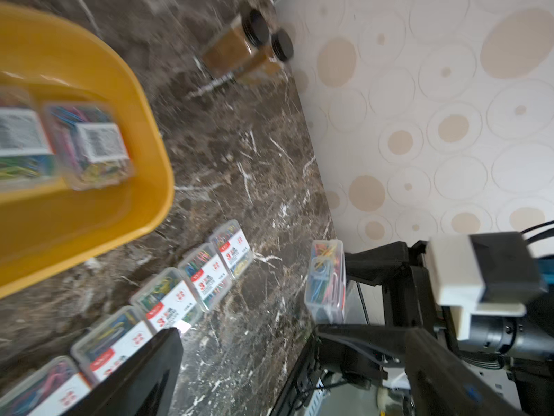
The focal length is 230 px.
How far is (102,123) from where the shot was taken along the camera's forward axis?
9.09 inches

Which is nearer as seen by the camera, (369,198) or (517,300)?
(517,300)

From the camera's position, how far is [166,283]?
0.873 feet

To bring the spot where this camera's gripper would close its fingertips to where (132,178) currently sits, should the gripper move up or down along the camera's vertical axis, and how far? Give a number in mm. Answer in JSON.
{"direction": "up", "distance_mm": 80}

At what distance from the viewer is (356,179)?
66.5cm

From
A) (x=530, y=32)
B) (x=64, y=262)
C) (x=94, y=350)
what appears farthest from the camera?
(x=530, y=32)

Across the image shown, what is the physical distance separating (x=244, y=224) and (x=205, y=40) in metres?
0.281

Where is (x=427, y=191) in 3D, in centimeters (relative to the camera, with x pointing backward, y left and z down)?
(-57.8, -39.0, -4.0)

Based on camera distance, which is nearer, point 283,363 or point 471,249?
point 471,249

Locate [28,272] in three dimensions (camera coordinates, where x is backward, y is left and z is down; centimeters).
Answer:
(-16.3, 16.2, 4.0)

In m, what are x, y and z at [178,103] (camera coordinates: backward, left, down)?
(-0.327, 0.133, -0.134)

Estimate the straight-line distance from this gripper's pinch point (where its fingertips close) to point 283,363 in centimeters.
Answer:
40.4

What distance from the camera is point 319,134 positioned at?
0.675 metres

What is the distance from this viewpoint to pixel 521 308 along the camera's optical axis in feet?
0.382

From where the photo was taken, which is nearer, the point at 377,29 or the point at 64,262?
the point at 64,262

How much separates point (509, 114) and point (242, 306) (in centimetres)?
62.5

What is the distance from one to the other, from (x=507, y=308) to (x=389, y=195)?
55.4 centimetres

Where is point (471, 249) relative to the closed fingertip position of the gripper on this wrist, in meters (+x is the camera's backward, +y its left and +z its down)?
(-0.028, -0.103, -0.029)

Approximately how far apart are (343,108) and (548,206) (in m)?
0.496

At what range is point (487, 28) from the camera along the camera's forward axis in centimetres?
42.2

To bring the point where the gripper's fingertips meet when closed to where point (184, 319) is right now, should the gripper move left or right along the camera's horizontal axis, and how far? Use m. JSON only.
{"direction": "left", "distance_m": 0.111}

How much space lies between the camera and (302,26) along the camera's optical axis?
0.601 meters

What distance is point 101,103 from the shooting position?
233mm

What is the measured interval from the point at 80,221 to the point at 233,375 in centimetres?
27.5

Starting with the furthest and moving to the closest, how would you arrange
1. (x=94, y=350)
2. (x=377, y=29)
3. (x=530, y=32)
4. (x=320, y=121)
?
1. (x=320, y=121)
2. (x=377, y=29)
3. (x=530, y=32)
4. (x=94, y=350)

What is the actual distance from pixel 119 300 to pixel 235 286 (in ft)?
0.507

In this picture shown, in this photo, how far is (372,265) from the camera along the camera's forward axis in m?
0.206
